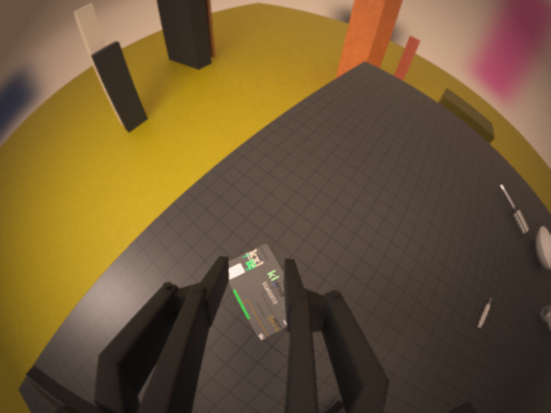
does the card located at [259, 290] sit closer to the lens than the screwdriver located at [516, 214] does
Yep
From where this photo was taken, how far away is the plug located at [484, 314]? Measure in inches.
About 7.5 in.
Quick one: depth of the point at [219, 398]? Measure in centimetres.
Approximately 15.6 cm.
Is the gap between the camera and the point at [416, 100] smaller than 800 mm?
Yep
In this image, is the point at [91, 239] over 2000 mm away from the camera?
Nope
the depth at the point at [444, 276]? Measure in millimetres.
Roughly 224 mm from the viewpoint.
